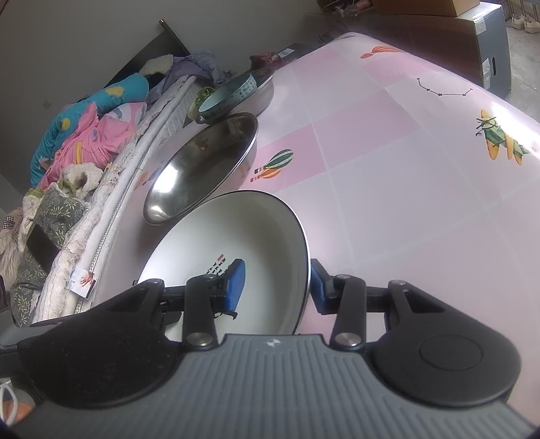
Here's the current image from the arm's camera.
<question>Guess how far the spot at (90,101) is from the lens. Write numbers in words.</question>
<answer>Ninety centimetres.</answer>
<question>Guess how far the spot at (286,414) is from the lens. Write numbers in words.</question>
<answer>Three centimetres.</answer>
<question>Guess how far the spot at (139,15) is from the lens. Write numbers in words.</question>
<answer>One hundred thirty-two centimetres.</answer>
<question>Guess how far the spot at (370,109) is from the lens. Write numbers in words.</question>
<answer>Twenty-five centimetres.</answer>
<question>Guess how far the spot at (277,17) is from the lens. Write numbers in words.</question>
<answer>One hundred fifty centimetres.</answer>
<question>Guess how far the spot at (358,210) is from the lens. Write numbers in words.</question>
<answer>Nineteen centimetres.</answer>
